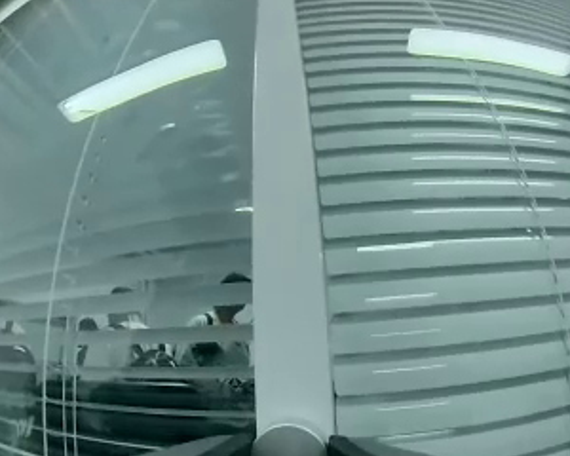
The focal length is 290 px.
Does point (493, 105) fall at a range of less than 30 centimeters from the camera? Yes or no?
Yes
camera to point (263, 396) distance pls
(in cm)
About 10.6 centimeters
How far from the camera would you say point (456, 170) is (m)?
About 0.162 meters
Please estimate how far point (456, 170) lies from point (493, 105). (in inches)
About 3.1 inches
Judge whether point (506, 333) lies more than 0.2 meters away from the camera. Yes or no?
No
